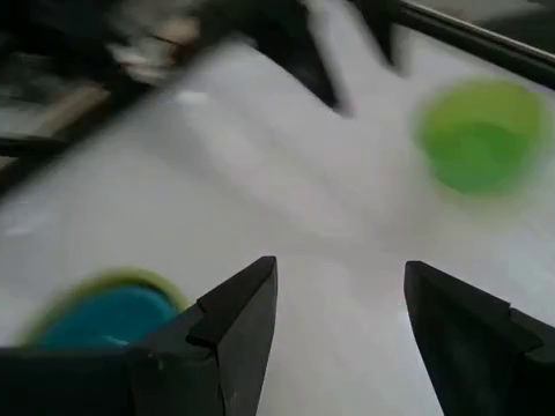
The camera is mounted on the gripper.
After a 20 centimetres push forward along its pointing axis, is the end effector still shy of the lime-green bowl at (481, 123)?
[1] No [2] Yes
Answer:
[2] Yes
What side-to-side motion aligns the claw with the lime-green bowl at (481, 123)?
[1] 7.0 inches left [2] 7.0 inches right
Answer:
[2] 7.0 inches right
